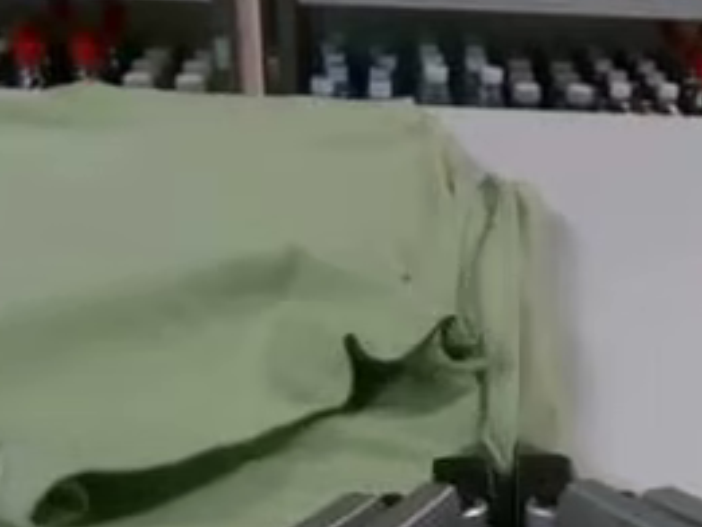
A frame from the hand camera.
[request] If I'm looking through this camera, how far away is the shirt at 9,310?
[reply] 28.9cm, roughly.
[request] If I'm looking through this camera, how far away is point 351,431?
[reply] 26.7cm, roughly.
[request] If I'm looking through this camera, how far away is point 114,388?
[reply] 26.2cm, roughly.
